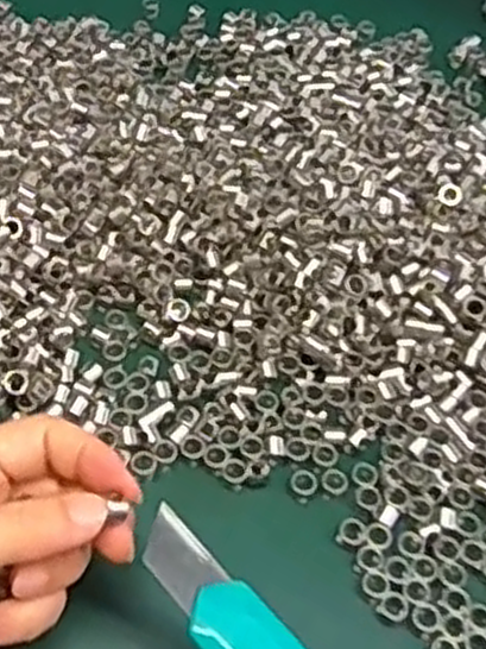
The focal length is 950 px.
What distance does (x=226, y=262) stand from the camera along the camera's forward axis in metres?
0.445

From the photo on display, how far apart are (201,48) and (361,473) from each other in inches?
11.18

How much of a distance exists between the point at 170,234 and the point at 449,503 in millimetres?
172

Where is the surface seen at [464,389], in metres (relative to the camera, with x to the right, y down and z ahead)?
(0.096, 0.027, 0.426)

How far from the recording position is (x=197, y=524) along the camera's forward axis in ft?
1.264

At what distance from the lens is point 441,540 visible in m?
0.383

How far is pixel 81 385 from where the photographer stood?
1.345 ft

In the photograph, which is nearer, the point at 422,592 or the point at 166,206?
the point at 422,592

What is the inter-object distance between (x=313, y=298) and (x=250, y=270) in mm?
33

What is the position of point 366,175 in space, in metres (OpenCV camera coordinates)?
(0.061, -0.075, 0.474)

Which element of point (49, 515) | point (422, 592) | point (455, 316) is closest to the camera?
point (49, 515)

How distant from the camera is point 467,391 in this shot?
16.74 inches

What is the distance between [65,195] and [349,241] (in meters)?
0.137

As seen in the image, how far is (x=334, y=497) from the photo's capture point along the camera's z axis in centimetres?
39.2

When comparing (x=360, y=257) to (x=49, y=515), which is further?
(x=360, y=257)

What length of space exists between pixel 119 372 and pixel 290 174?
0.452 ft

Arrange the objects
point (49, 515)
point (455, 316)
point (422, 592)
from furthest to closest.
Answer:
point (455, 316)
point (422, 592)
point (49, 515)

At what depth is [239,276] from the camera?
0.441m

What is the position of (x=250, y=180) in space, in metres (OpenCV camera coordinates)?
(0.003, -0.072, 0.469)

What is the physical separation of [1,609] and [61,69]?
0.313m

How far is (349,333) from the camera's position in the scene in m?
0.434

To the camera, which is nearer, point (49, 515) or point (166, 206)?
point (49, 515)

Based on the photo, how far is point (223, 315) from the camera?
1.441 feet
